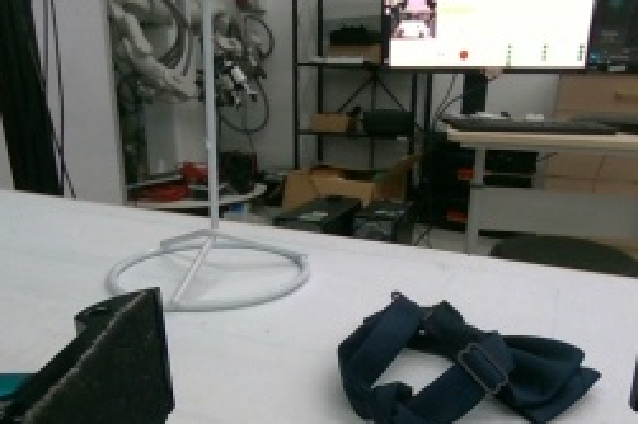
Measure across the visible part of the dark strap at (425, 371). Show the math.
True span ≈ 10.2 cm
Opposite edges: (340, 354), (572, 401)
Apparent span = √((572 - 340)² + (401 - 354)²) = 237 px
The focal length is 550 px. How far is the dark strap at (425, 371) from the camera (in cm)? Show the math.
Depth = focal length · true span / apparent span = 550 · 10.2 / 237 = 23.7 cm
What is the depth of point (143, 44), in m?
2.614
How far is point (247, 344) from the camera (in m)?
0.295
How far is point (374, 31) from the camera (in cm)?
299.9
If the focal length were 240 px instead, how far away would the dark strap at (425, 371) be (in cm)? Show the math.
Depth = focal length · true span / apparent span = 240 · 10.2 / 237 = 10.3 cm
